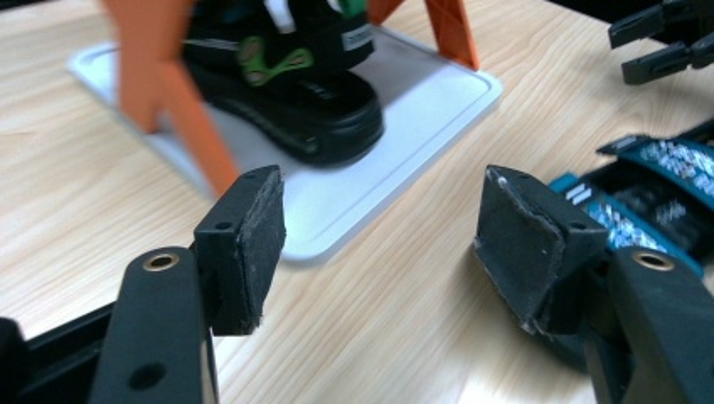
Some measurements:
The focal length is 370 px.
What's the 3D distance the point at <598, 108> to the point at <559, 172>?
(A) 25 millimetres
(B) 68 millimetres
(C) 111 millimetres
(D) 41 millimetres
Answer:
C
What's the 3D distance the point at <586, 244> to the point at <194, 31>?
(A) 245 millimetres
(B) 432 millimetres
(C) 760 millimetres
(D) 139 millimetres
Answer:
A
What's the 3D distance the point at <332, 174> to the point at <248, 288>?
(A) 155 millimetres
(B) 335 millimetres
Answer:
A
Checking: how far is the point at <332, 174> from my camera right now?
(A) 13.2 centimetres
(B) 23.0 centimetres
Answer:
B
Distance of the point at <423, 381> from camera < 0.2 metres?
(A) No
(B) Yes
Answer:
B
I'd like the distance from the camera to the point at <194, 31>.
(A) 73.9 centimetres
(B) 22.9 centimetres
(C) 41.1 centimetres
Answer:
B
